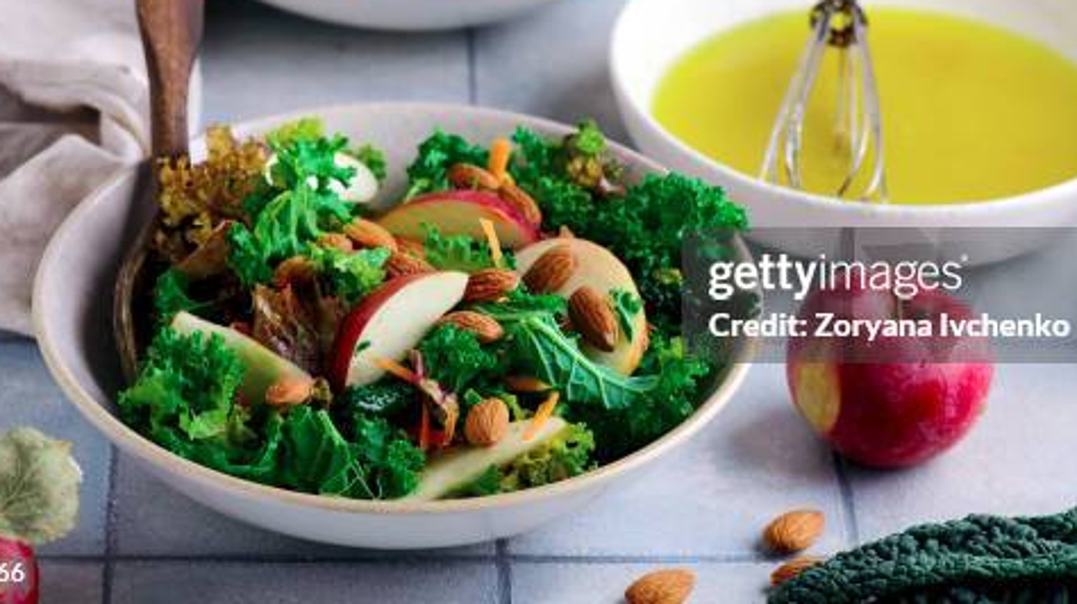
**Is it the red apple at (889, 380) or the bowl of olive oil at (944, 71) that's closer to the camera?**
the red apple

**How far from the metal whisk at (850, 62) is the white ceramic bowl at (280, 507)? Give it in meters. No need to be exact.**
0.4 m

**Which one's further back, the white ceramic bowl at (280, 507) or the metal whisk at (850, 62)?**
the metal whisk

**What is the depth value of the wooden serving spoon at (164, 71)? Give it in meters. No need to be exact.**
1.2 m

